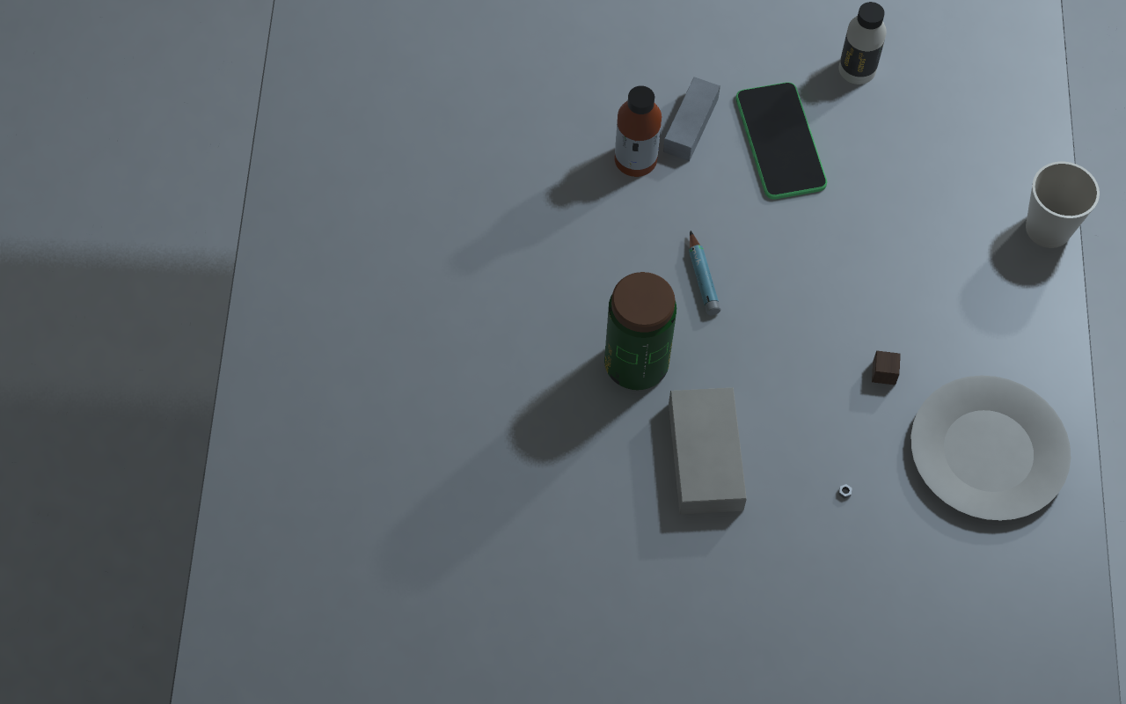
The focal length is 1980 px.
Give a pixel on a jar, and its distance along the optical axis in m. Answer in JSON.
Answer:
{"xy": [639, 331], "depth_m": 2.072}

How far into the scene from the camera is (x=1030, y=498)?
2127mm

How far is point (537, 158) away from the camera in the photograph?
91.84 inches

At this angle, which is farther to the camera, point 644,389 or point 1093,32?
point 1093,32

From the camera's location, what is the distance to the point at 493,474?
84.33 inches

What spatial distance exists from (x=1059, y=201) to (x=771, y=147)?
0.339 metres

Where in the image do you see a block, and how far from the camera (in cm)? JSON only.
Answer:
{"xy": [886, 368], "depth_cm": 218.1}

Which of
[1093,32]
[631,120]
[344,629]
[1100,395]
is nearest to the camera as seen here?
[344,629]

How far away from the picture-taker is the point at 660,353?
6.967 ft

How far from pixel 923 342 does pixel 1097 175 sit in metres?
1.232

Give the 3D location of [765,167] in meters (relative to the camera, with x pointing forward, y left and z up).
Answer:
(2.323, -0.238, 0.216)

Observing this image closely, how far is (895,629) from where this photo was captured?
2068 mm

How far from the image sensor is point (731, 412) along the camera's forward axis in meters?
2.145

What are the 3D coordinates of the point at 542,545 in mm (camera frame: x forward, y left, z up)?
(2105, 22, -205)

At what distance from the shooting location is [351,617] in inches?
81.24

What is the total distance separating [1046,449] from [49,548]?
1546 mm

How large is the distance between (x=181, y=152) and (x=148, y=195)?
9.8 cm

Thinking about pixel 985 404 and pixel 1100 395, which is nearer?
pixel 985 404

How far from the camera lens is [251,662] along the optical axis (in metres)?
2.039
